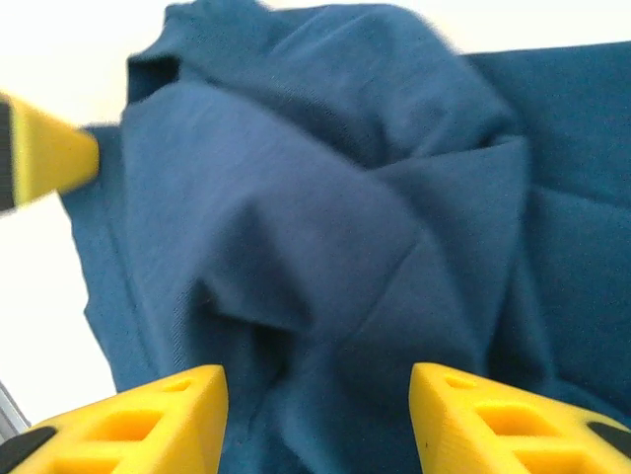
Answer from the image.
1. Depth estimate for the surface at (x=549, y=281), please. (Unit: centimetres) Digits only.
11.7
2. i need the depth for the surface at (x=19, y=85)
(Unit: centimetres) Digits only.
31.3
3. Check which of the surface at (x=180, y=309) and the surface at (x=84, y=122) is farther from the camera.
surface at (x=84, y=122)
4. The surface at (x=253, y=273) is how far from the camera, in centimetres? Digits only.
10.3
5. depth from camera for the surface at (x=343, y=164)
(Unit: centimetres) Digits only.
10.3
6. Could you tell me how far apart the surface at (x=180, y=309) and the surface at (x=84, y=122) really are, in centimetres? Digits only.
23.2
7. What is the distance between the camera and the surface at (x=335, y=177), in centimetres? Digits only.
10.1
